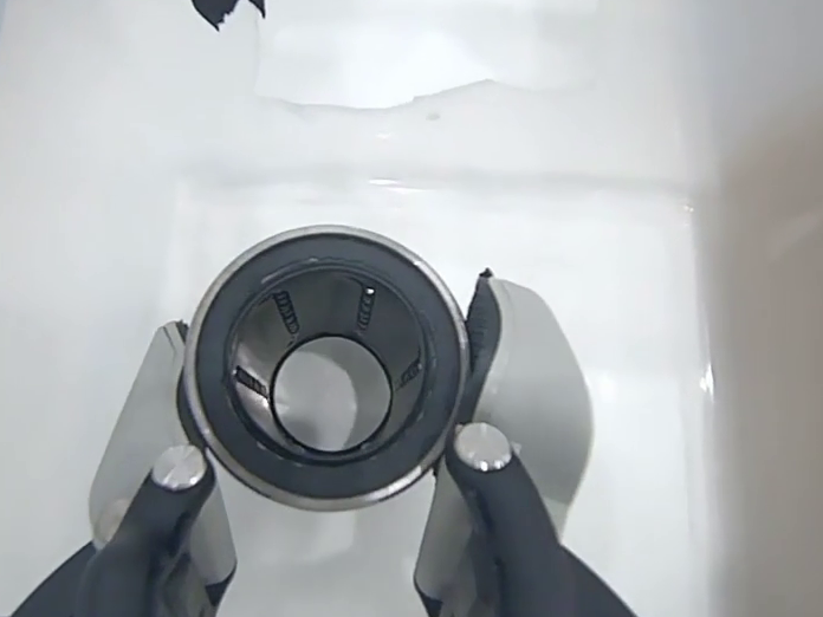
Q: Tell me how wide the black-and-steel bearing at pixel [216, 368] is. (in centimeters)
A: 5.2 cm
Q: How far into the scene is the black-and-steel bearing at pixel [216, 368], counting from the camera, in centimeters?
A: 10.7 cm
